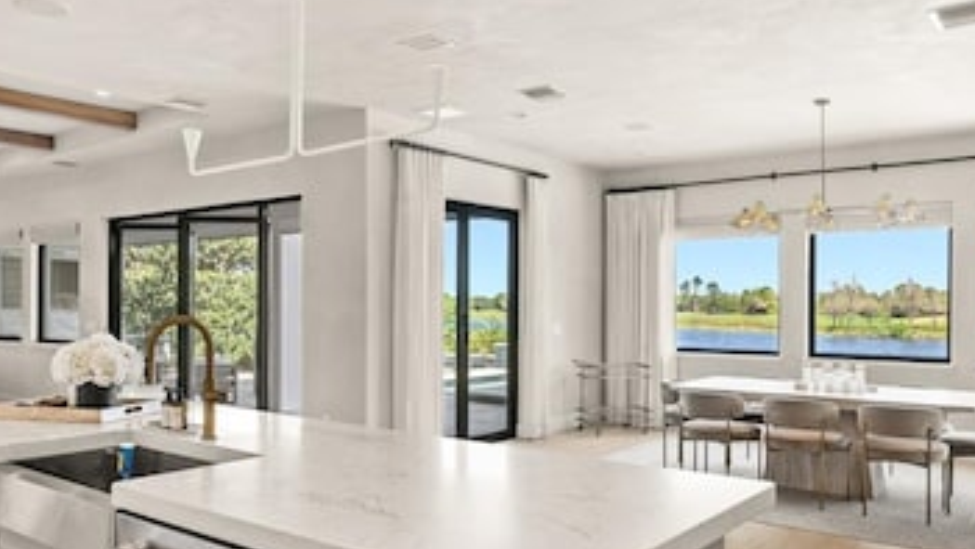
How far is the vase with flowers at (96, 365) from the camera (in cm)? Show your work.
Endpoints: (50, 369), (142, 369)
Physical size ≈ 34.7 cm
Size in the image = 142 - 50 = 92 px
Focal length ≈ 840 px
Depth = focal length · physical size / size in the image = 840 · 34.7 / 92 = 316.8 cm
